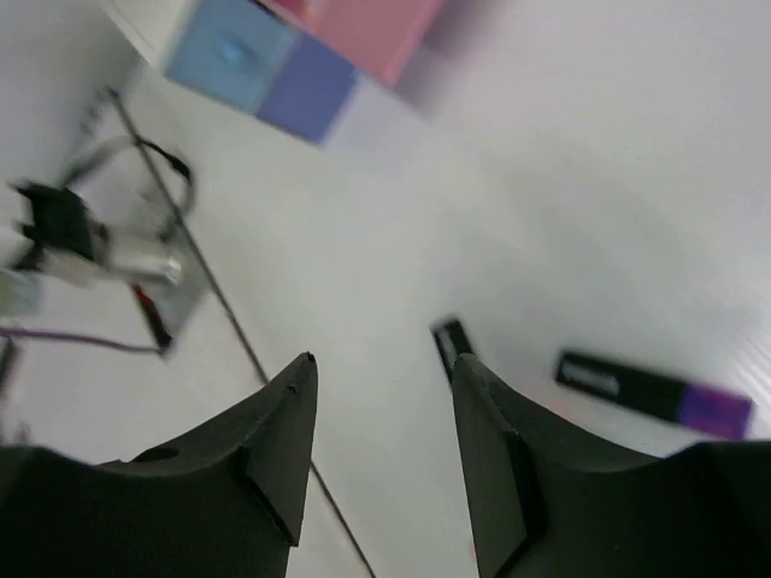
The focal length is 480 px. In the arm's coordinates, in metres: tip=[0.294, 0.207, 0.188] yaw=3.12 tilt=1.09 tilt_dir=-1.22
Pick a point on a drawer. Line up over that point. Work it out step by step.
Drawer: at (234, 47)
Going straight down, the gripper lands at: (559, 355)
Gap right in the image ≈ -0.191 m
Gap up in the image ≈ 0.225 m
Image right, in the arm's axes = (cos(yaw), sin(yaw)) = (cos(3.12), sin(3.12)) = (-1.000, 0.022)
Image up, in the arm's axes = (-sin(yaw), cos(yaw)) = (-0.022, -1.000)
Move = gap right × image right + gap up × image up = -0.191 × (-1.000, 0.022) + 0.225 × (-0.022, -1.000) = (0.186, -0.229) m
New position = tip + move = (0.294, 0.207) + (0.186, -0.229) = (0.480, -0.022) m
Length of the move = √(0.186² + (-0.229)²) = 0.295 m
Already lined up (within 0.02 m)? 0.295 ≥ 0.02, so no
